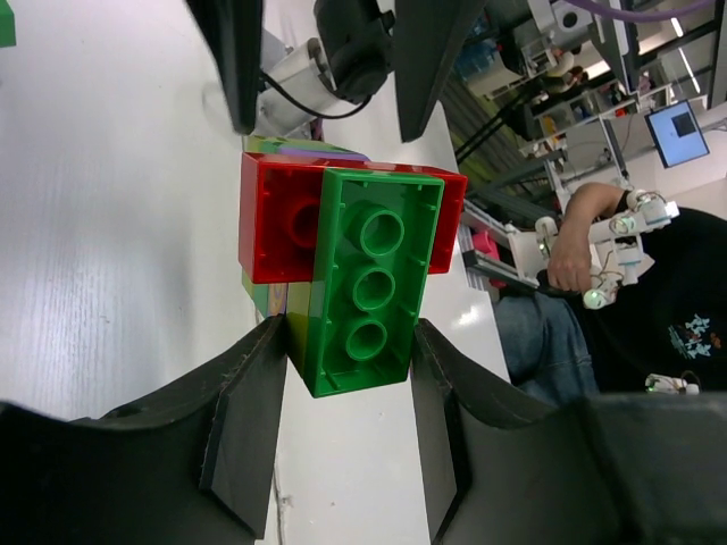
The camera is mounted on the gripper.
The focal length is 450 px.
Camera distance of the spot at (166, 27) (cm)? about 38.9 centimeters
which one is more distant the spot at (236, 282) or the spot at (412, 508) the spot at (412, 508)
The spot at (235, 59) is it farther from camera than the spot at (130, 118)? no
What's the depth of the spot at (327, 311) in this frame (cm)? about 11.8 centimeters
